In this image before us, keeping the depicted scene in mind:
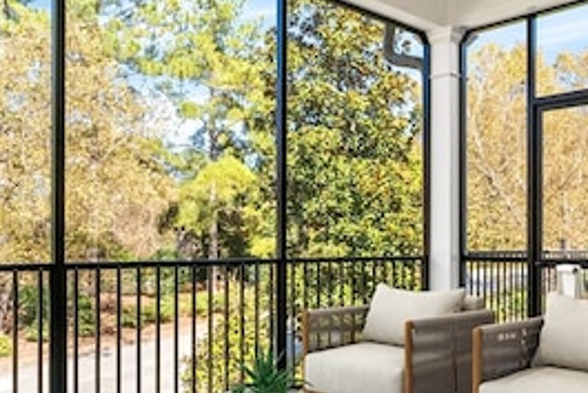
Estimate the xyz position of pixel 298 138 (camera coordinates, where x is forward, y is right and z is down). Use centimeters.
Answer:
(620, 6, -51)

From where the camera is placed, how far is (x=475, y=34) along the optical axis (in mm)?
5738

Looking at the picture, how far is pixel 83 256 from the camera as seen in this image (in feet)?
18.8

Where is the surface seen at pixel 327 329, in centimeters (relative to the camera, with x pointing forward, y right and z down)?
(394, 21, 80)

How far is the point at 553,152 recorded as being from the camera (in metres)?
5.06

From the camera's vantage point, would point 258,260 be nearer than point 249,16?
Yes

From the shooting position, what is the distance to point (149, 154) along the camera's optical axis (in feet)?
19.4

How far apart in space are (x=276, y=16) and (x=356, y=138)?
192 centimetres

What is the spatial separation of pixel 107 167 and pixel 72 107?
561mm

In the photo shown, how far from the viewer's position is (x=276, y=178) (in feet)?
15.1

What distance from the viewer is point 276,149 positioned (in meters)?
4.58

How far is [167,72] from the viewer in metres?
6.10

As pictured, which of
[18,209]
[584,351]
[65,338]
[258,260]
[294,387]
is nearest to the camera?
[294,387]

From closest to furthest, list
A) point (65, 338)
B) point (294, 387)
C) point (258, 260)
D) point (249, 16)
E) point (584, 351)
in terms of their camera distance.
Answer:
point (294, 387), point (584, 351), point (65, 338), point (258, 260), point (249, 16)

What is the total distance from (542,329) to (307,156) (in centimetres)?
339

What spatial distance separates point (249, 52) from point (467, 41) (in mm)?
1972

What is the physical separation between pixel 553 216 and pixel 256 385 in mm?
3437

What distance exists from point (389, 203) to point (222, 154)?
1583 millimetres

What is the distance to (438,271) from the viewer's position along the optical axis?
5661 mm

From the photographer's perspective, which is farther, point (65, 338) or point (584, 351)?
point (65, 338)

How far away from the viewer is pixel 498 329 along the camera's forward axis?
2978 mm

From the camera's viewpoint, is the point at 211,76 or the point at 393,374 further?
the point at 211,76

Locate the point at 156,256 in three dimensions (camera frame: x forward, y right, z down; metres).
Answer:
(5.95, -1.19, 0.54)
